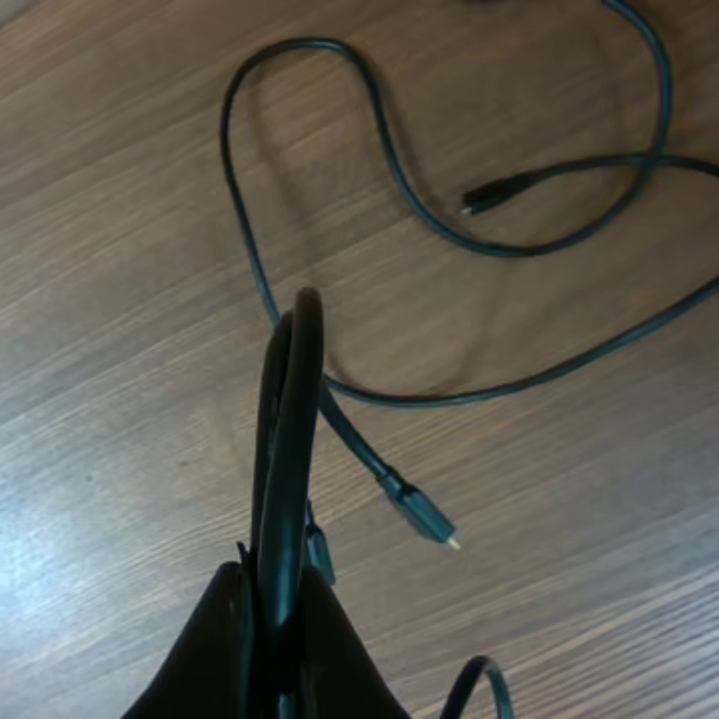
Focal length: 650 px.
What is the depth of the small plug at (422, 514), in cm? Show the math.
Physical size: about 6.0 cm
Opposite edges: (382, 474), (457, 549)
Size in the image = sqrt((457 - 382)^2 + (549 - 474)^2) = 106 px
Depth = focal length * physical size / size in the image = 650 * 6.0 / 106 = 36.8 cm
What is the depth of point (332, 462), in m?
0.386
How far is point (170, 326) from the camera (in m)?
0.404
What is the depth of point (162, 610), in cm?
39.8
